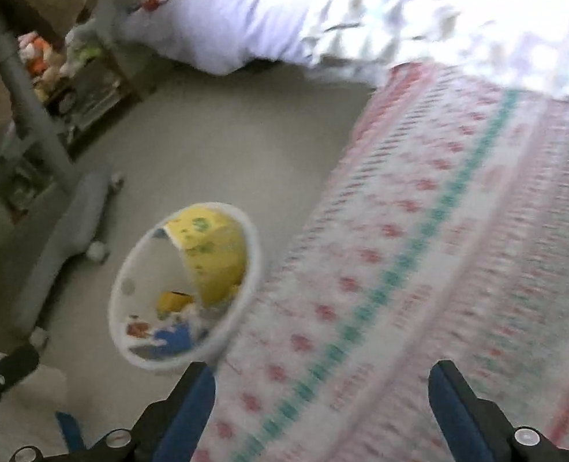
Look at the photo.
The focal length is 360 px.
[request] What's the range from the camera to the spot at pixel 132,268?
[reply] 380 millimeters
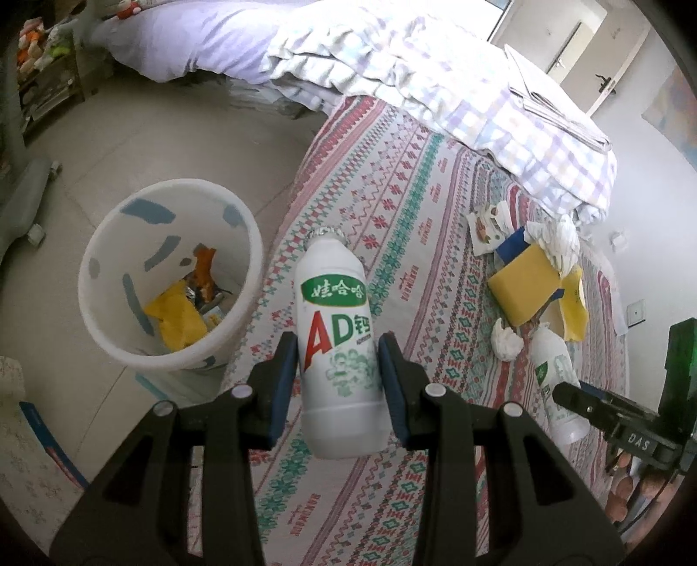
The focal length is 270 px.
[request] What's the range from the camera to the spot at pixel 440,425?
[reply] 61 millimeters
